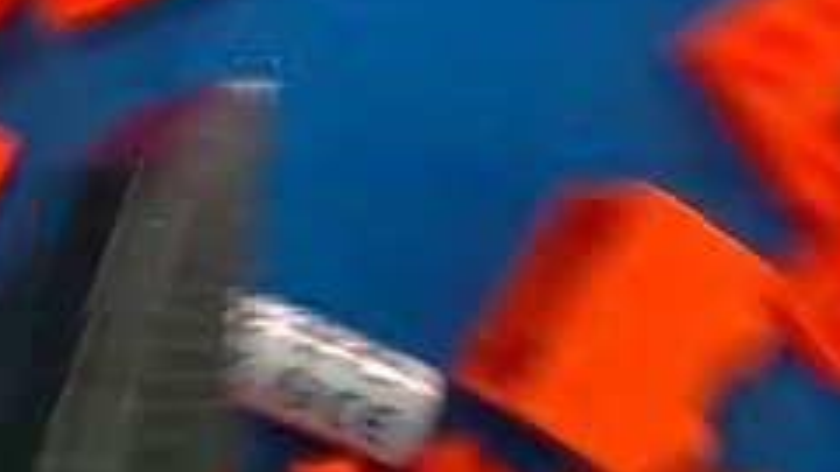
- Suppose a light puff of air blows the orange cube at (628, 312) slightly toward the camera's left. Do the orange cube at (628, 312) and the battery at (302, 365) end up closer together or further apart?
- closer together
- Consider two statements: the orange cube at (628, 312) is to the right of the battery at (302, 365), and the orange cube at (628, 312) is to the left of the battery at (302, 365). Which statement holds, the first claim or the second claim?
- the first claim
